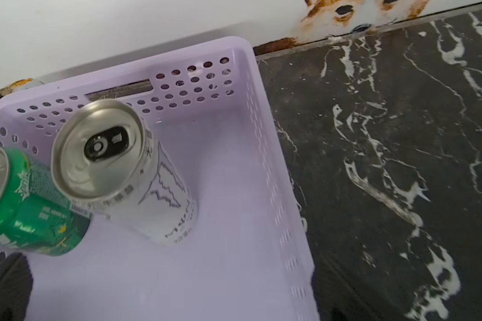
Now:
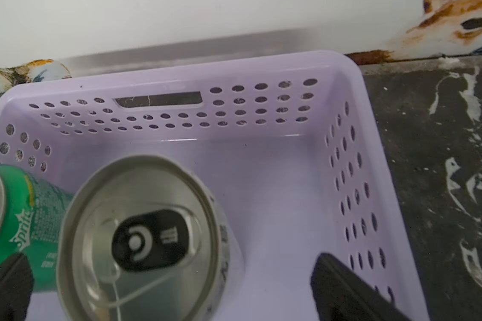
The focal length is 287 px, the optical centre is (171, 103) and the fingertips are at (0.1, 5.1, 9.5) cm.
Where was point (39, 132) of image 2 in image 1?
[26, 134]
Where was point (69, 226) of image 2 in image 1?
[56, 150]
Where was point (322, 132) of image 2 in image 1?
[246, 100]
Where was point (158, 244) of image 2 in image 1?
[110, 144]
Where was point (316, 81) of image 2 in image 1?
[228, 59]
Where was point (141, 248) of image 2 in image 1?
[101, 148]
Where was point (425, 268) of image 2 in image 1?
[322, 182]
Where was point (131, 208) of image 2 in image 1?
[94, 131]
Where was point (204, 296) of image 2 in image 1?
[138, 164]
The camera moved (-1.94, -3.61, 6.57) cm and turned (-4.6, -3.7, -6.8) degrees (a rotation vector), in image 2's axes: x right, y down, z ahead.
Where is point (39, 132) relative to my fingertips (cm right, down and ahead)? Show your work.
Match in image 1: (26, 134)
Lens distortion: small
Corrected for the turn = (26, 134) rotated by (4.6, 3.7, 6.8) degrees = (48, 95)
Parallax in y = 95 - 132 = -37 px
Pixels from centre = 95 - 103 = -8 px
Depth = (focal length * move down - pixels from centre * move ahead) / parallax = (287 * (-3.61) - (-8) * 6.57) / (-37) = (-1036.07 - (-52.56)) / (-37) = -983.51 / (-37) = 26.6 cm
Right of the camera ≈ -12.3 cm
Down from the camera ≈ 2.5 cm
Offset = (right, down, depth) - fingertips = (-12.3, 2.5, 26.6) - (0.1, 5.1, 9.5) = (-12.4, -2.6, 17.1) cm
Between the fingers? no
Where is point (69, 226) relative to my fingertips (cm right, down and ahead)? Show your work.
Match in image 1: (56, 150)
Lens distortion: small
Corrected for the turn = (56, 150) rotated by (4.6, 3.7, 6.8) degrees = (75, 113)
Parallax in y = 113 - 226 = -113 px
Pixels from centre = 113 - 103 = 10 px
Depth = (focal length * move down - pixels from centre * move ahead) / parallax = (287 * (-3.61) - 10 * 6.57) / (-113) = (-1036.07 - 65.7) / (-113) = -1101.77 / (-113) = 9.8 cm
Right of the camera ≈ -3.5 cm
Down from the camera ≈ 3.9 cm
Offset = (right, down, depth) - fingertips = (-3.5, 3.9, 9.8) - (0.1, 5.1, 9.5) = (-3.6, -1.2, 0.3) cm
Between the fingers? maybe
